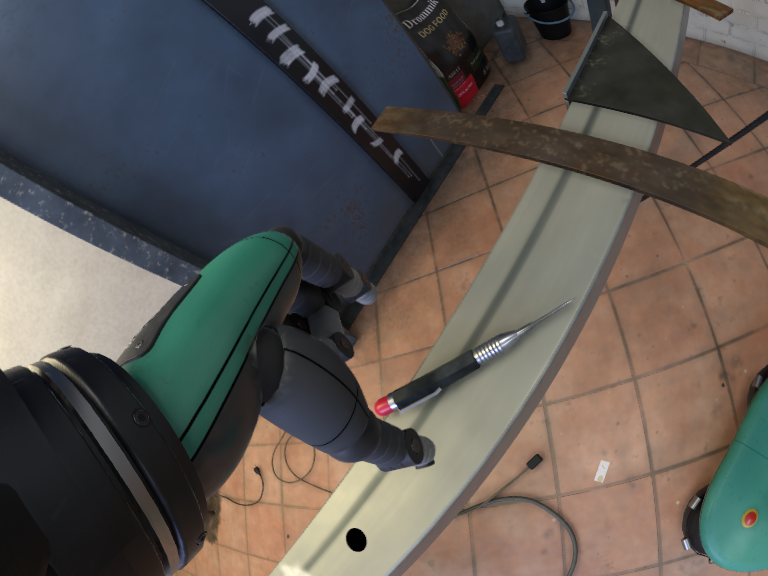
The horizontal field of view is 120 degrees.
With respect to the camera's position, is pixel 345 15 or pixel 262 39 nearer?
pixel 262 39

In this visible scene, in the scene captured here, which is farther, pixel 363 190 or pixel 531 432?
pixel 363 190

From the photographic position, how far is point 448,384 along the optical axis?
0.219m

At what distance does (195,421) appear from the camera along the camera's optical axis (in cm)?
6.6

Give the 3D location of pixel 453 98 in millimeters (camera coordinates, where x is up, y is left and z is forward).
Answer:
(987, -362, 1706)

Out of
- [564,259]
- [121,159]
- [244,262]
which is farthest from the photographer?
[121,159]

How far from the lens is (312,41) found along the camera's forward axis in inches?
40.30

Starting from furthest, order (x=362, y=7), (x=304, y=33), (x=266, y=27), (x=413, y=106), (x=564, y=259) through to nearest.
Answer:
1. (x=413, y=106)
2. (x=362, y=7)
3. (x=304, y=33)
4. (x=266, y=27)
5. (x=564, y=259)

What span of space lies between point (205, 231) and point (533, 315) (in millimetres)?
1122

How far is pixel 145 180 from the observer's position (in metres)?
0.886

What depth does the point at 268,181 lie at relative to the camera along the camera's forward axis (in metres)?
1.164

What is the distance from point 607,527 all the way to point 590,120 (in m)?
1.133

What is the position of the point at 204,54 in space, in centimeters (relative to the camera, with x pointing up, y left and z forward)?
(68.6, 52.8, 83.1)

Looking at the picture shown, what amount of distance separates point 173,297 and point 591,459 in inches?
46.58

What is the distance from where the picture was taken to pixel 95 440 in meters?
0.045

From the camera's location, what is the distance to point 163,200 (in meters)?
0.949

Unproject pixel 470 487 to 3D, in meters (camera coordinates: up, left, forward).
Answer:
(-0.125, -0.054, 0.201)

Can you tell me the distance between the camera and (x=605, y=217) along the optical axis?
0.203 metres

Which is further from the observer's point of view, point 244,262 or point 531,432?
point 531,432

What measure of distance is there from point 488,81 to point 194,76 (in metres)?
1.516

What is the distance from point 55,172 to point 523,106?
1881 millimetres

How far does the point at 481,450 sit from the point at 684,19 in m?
0.447

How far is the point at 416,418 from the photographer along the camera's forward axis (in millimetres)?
229
